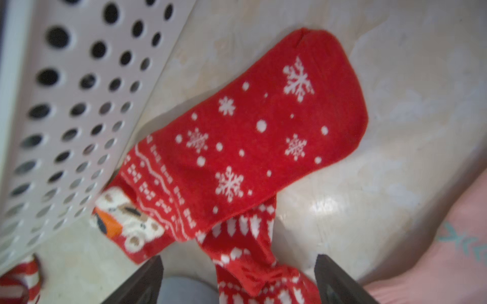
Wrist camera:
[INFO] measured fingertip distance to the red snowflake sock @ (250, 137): 70mm
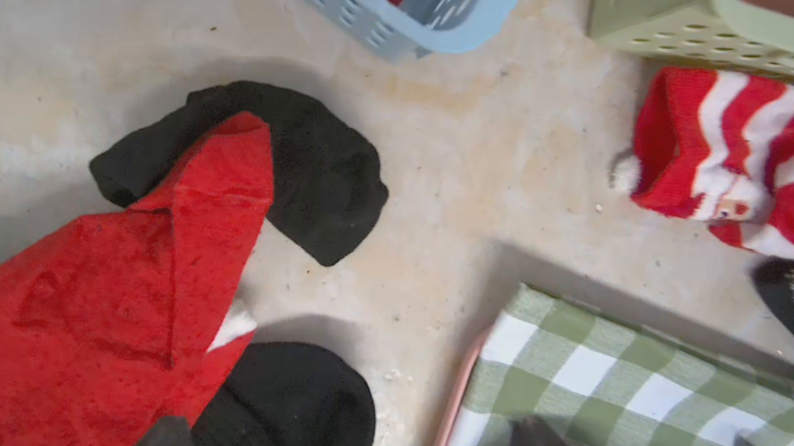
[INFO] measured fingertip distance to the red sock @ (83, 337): 130mm
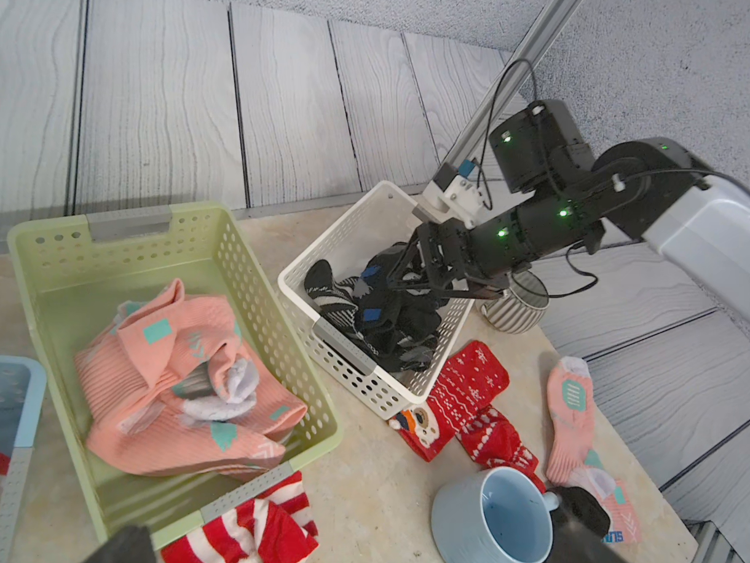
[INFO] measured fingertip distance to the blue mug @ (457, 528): 391mm
